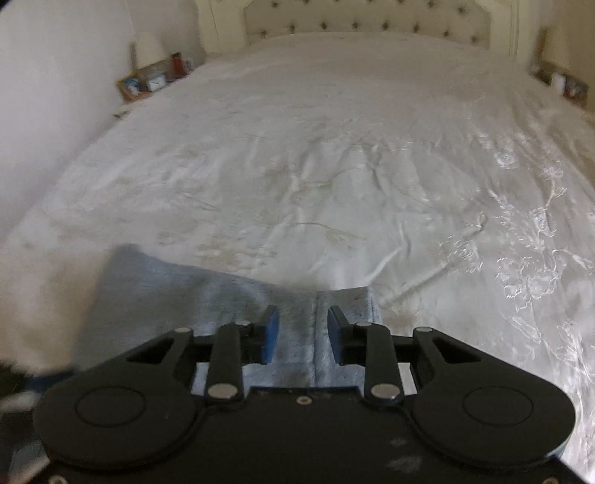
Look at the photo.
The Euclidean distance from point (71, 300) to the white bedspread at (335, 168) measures 416mm.
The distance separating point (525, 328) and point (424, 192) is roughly 207mm.
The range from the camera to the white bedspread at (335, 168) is 377mm.
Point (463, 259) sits 256mm from the camera.
